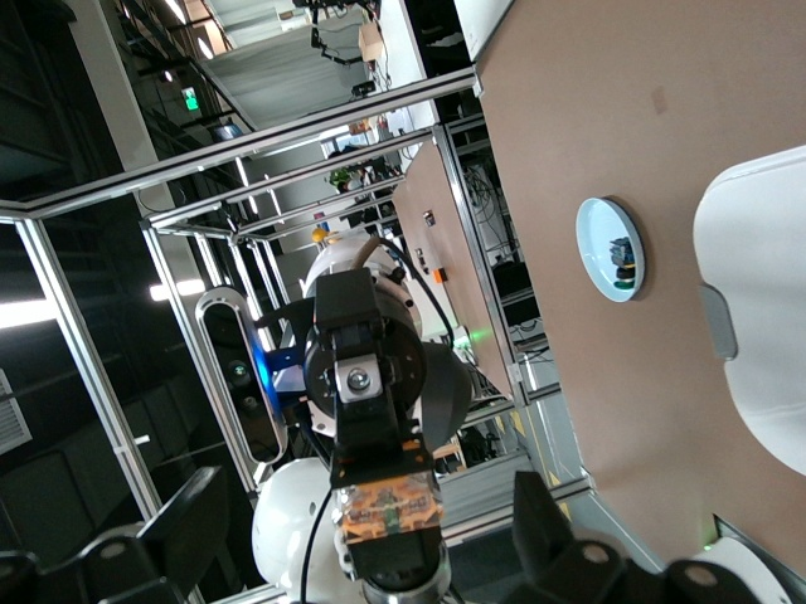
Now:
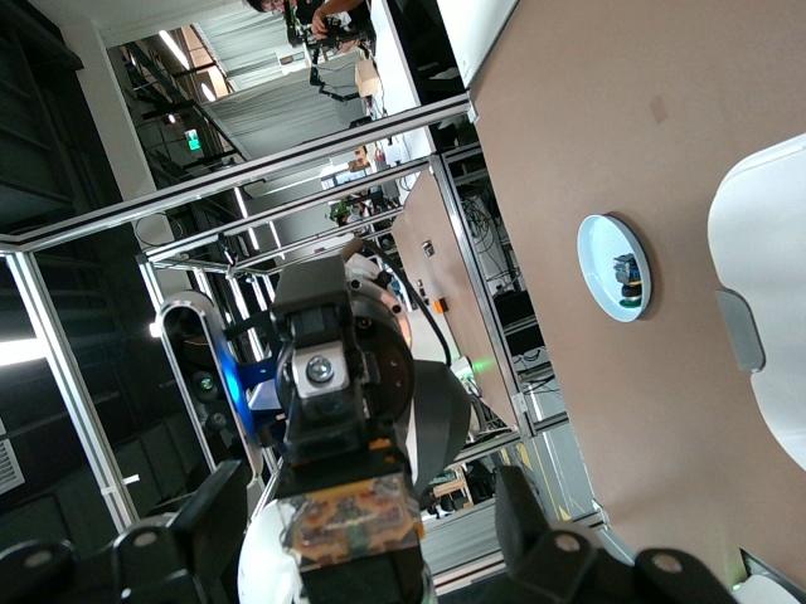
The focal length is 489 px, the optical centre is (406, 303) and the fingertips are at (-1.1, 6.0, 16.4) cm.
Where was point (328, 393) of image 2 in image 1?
[365, 399]
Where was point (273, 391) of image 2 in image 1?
[299, 377]
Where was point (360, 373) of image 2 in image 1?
[390, 379]
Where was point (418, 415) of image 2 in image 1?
[424, 395]
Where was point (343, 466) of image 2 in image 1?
[381, 462]
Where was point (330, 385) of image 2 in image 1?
[367, 392]
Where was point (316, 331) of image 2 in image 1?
[353, 344]
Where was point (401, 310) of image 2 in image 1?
[412, 301]
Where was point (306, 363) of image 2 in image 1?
[347, 374]
